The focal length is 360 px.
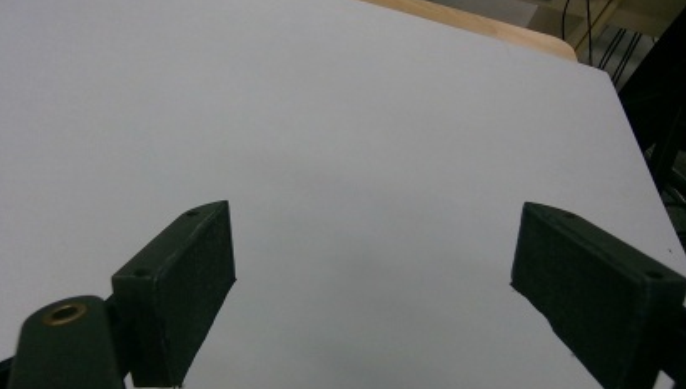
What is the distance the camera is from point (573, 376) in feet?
0.509

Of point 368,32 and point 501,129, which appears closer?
point 501,129

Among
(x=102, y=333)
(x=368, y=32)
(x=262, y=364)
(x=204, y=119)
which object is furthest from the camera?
(x=368, y=32)

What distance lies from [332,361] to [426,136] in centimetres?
15.3

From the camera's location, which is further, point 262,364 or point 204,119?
point 204,119

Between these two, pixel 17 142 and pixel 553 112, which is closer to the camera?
pixel 17 142

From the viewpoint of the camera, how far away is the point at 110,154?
19.1 cm

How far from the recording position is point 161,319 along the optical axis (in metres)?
0.062

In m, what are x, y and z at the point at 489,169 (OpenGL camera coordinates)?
(0.092, 0.016, -0.228)

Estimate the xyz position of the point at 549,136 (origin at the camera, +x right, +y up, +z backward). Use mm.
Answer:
(148, 42, -259)

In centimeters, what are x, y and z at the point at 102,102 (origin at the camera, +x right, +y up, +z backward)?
(-14.3, 5.5, -21.4)

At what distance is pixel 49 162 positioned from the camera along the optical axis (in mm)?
182

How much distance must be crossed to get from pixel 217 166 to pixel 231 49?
0.385ft

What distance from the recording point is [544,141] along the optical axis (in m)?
0.255

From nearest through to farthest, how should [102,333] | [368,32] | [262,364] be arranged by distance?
[102,333], [262,364], [368,32]

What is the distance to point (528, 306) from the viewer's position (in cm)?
17.2

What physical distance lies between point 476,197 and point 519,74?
0.519 feet

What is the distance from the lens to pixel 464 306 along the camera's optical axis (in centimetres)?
16.8

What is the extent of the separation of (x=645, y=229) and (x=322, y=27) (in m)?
0.272

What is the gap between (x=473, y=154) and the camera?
235 millimetres

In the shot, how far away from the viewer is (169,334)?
64mm

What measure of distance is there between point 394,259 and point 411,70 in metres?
0.171

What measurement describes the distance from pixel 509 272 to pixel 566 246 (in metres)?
0.110
